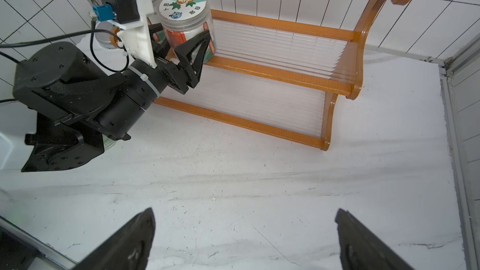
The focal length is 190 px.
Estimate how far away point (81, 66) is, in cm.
20.6
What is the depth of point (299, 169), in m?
0.414
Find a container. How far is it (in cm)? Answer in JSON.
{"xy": [185, 9], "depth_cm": 29.4}
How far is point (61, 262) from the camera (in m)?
0.359
